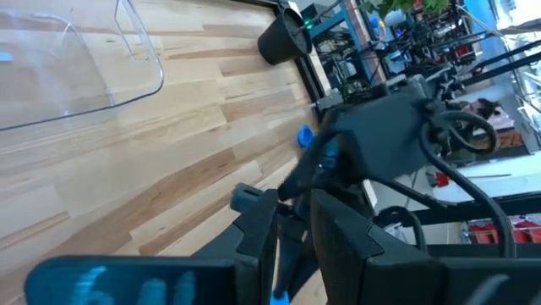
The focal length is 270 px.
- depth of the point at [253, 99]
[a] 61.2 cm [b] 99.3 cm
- a
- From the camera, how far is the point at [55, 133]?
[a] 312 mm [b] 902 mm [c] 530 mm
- a
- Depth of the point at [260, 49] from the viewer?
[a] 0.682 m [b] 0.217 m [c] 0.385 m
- a
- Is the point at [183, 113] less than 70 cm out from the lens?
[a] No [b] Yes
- b
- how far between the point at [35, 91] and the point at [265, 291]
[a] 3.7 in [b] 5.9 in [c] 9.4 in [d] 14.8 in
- d
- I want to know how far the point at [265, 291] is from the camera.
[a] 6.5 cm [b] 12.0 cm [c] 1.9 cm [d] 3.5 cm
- a
